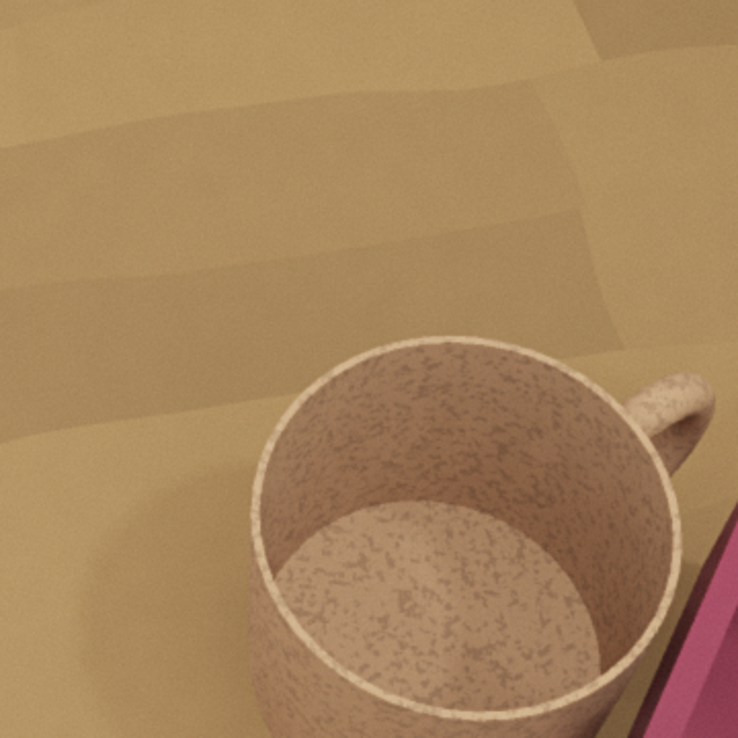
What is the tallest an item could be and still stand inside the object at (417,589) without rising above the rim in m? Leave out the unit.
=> 0.07
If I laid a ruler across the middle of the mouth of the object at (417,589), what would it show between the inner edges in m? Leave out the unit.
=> 0.08
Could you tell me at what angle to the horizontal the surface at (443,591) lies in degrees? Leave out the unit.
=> 0
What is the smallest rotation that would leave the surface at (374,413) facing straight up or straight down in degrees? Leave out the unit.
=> 89
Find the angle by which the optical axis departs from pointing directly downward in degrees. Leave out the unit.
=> 32
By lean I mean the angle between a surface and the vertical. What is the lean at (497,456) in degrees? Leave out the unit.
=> 1
